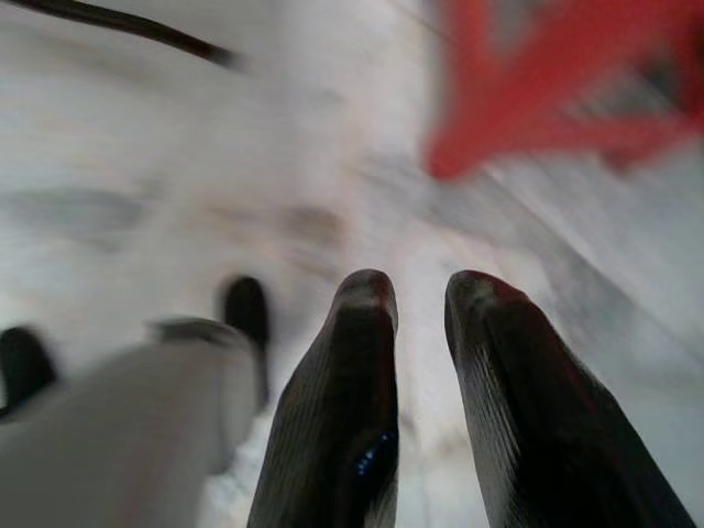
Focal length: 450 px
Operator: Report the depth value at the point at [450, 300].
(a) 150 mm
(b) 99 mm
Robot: (b)
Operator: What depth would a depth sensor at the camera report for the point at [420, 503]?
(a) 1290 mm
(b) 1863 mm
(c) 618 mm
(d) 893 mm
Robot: (c)
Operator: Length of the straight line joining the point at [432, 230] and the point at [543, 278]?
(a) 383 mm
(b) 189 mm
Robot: (b)
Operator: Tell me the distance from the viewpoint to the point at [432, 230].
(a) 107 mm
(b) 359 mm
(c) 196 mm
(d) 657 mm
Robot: (d)
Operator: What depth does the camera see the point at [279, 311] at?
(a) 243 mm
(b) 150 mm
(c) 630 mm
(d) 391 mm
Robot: (c)
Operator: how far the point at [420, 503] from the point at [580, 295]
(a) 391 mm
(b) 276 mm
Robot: (a)
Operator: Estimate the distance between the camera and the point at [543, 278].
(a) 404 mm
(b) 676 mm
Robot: (b)
